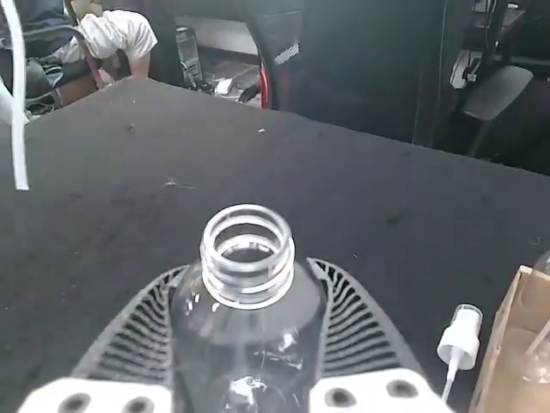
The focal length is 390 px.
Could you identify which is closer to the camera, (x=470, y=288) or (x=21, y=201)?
(x=470, y=288)

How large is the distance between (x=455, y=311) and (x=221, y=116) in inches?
14.36

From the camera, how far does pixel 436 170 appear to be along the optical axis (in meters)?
0.409

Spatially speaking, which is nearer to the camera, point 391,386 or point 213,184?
point 391,386

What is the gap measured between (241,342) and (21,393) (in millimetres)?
248

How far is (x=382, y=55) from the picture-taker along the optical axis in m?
0.676

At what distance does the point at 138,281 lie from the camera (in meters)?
0.322

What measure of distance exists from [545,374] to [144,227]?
332 mm

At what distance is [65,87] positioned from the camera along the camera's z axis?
1156 millimetres

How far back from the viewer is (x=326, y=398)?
7.7 centimetres

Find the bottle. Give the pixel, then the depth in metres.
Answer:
(250, 345), 0.100 metres

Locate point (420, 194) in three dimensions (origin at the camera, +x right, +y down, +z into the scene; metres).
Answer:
(0.148, -0.007, 0.385)

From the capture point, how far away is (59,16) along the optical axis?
1093mm

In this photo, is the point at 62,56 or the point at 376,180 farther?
the point at 62,56

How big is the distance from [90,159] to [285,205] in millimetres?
251

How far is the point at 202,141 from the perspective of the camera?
18.76 inches

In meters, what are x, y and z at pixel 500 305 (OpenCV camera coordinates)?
(0.172, 0.078, 0.293)

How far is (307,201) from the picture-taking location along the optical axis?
384 mm
